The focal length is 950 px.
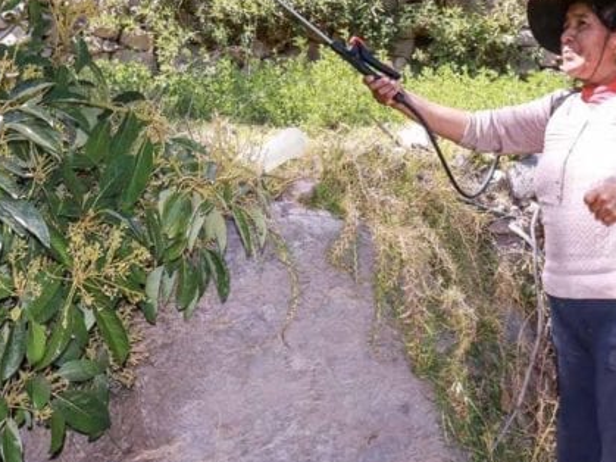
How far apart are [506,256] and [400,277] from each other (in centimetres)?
56

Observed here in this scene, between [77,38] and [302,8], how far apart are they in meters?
4.00

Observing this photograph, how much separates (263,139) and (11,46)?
107 cm

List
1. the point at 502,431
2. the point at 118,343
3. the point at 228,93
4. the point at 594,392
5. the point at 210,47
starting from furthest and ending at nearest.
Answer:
the point at 210,47 → the point at 228,93 → the point at 502,431 → the point at 594,392 → the point at 118,343

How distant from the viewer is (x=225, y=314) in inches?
126

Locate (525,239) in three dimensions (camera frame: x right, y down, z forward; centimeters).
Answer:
(85, 3, 376)

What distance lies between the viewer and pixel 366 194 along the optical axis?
3467 millimetres

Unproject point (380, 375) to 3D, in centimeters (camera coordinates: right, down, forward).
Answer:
(25, 50, 332)

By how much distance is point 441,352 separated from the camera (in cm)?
339

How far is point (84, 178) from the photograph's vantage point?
2563 mm

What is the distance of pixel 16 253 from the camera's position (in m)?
2.32

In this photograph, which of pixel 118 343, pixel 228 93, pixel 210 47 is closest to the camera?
pixel 118 343

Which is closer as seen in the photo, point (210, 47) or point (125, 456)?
point (125, 456)

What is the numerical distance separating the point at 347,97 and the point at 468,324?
161 centimetres

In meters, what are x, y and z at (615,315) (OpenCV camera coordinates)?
(0.83, 0.23, 2.62)

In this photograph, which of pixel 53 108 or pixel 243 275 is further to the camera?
pixel 243 275

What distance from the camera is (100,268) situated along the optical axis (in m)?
2.42

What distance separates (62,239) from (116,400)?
1031 mm

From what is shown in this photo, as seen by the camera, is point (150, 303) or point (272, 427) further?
point (272, 427)

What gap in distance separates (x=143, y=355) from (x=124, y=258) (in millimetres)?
704

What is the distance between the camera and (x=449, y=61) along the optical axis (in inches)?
263

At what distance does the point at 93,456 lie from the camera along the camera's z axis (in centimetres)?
317

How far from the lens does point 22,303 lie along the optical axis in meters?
2.29
